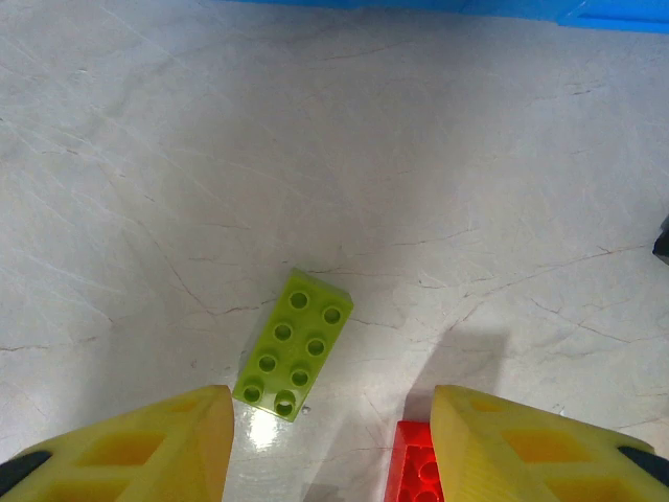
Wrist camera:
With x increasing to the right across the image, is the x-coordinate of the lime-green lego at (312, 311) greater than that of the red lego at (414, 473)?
no

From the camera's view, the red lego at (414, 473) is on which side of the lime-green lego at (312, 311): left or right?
right

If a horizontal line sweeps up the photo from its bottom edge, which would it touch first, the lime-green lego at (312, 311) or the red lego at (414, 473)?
the red lego

